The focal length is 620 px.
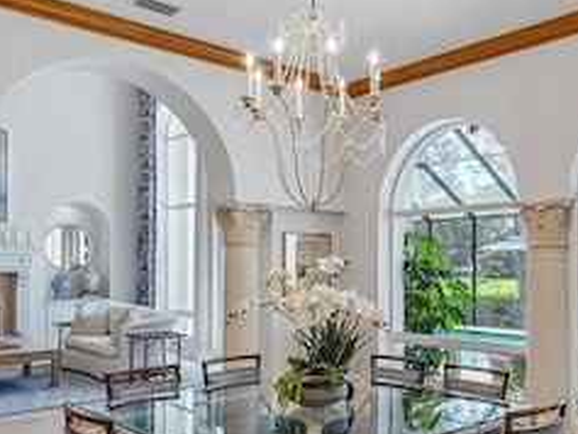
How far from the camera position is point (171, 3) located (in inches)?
182

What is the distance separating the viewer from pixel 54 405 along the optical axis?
6735mm

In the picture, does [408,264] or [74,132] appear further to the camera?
[74,132]

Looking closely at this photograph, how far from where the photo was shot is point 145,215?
441 inches

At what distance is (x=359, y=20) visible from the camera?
15.4 ft

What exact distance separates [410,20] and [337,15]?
56cm

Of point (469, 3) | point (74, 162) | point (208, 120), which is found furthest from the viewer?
point (74, 162)

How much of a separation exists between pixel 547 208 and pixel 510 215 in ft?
2.07

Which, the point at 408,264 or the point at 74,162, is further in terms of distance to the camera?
the point at 74,162

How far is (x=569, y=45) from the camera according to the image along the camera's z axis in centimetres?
442

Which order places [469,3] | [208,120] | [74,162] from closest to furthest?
[469,3]
[208,120]
[74,162]

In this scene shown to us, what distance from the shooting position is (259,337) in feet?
18.9

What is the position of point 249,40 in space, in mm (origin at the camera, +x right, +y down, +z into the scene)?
(-259, -1399, 5203)

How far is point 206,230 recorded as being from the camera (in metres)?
9.96

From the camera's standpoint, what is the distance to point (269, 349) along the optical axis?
5759 mm

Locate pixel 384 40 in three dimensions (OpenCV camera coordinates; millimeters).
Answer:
(817, -1424, 5095)

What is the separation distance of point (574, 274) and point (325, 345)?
92.5 inches

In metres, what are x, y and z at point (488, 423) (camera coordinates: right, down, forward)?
(0.92, 0.95, 2.65)

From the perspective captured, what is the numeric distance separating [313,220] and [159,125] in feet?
18.9

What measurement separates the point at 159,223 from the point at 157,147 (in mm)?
1297

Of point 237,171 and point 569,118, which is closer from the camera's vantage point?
point 569,118

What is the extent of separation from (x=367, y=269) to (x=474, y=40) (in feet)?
7.66

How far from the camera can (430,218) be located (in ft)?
18.9
